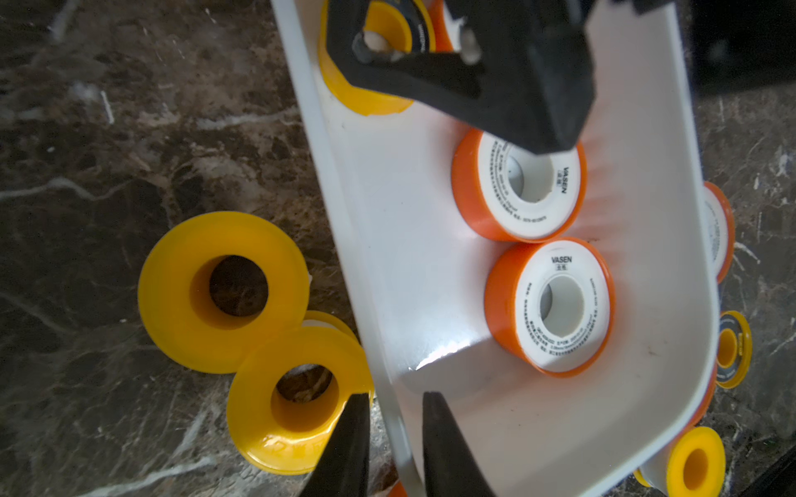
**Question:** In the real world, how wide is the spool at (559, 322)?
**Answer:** 0.076 metres

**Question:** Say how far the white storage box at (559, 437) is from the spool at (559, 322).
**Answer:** 0.057 metres

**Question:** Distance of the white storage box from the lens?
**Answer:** 0.129 metres

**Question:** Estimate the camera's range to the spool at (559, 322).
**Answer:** 0.163 metres

